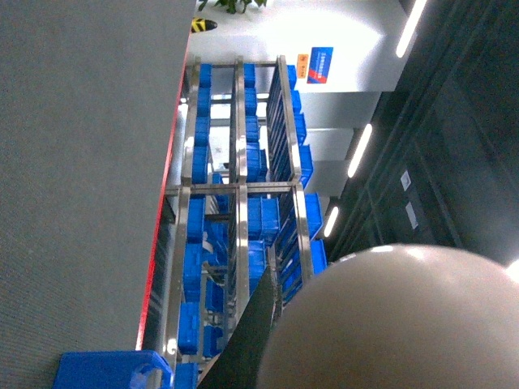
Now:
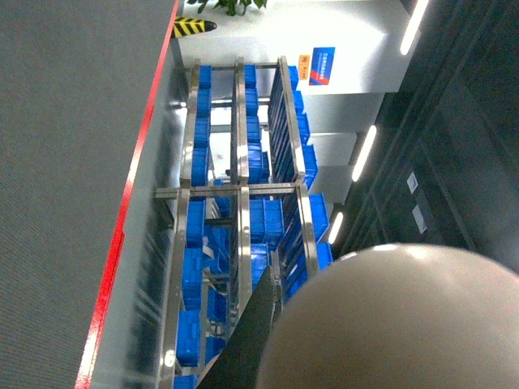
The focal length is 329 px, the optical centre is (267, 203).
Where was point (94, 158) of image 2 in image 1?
[138, 209]
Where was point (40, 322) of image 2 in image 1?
[116, 329]
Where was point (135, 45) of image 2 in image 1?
[159, 105]
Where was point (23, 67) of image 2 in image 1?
[104, 165]
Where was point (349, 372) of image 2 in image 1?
on the gripper
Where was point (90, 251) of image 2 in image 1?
[138, 277]
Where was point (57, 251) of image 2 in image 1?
[123, 281]
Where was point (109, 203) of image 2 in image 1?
[147, 239]
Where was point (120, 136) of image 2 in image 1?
[152, 185]
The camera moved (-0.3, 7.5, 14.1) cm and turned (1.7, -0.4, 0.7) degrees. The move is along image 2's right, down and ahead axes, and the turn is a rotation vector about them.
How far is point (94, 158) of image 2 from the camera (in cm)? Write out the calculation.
Match in image 1: (138, 209)
Lens distortion: small
With the camera's turn undone = (138, 209) rotated by (-1.7, 0.4, -0.7) degrees = (141, 220)
Shift in y = 220 - 158 = 62 px
Pixels from centre = 220 - 203 = 17 px
Depth = (focal length * move down - pixels from centre * move ahead) / shift = (329 * 7.5 - 17 * 14.1) / 62 = (2467.5 - 239.7) / 62 = 2227.8 / 62 = 35.9 cm
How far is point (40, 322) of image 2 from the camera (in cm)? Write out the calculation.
Match in image 1: (116, 329)
Lens distortion: small
With the camera's turn undone = (116, 329) rotated by (-1.7, 0.4, -0.7) degrees = (119, 342)
Shift in x = 119 - 40 = 79 px
Pixels from centre = 119 - 267 = -148 px
Depth = (focal length * move right - pixels from centre * move ahead) / shift = (329 * (-0.3) - (-148) * 14.1) / 79 = (-98.7 - (-2086.8)) / 79 = 1988.1 / 79 = 25.2 cm
